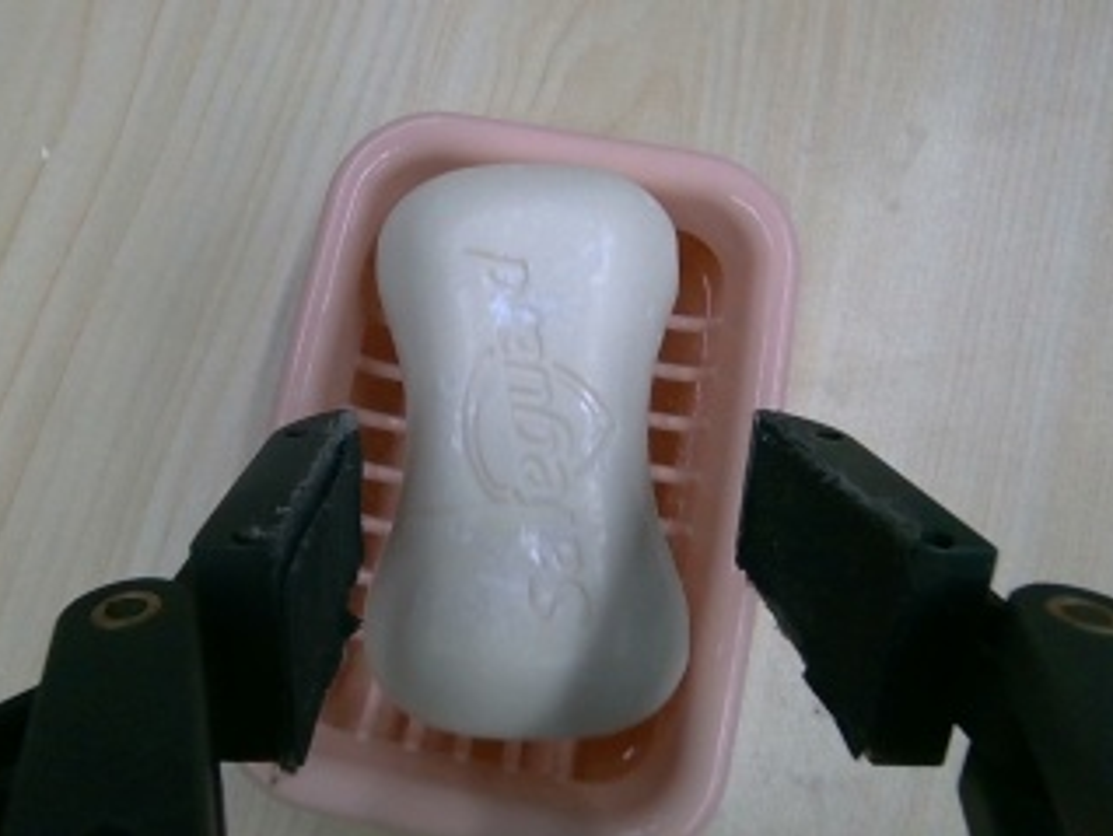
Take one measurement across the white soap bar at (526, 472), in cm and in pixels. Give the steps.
Physical size ≈ 8.9 cm
Opposite edges: (526, 166), (526, 736)
Apparent size = 736 - 166 = 570 px
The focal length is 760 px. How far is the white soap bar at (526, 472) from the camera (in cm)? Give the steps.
Depth = focal length × physical size / apparent size = 760 × 8.9 / 570 = 11.9 cm
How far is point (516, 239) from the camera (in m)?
0.12
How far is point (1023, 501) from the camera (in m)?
0.16
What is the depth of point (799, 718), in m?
0.15
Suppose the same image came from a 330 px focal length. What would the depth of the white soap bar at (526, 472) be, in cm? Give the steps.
Depth = focal length × physical size / apparent size = 330 × 8.9 / 570 = 5.2 cm
